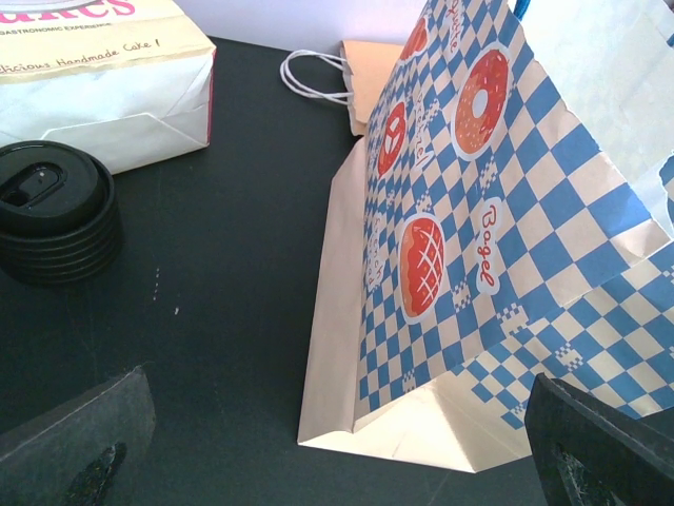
Input: How far are the pincers' tips from the blue-and-white checkered bakery bag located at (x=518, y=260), in cm? Number only.
Output: 8.4
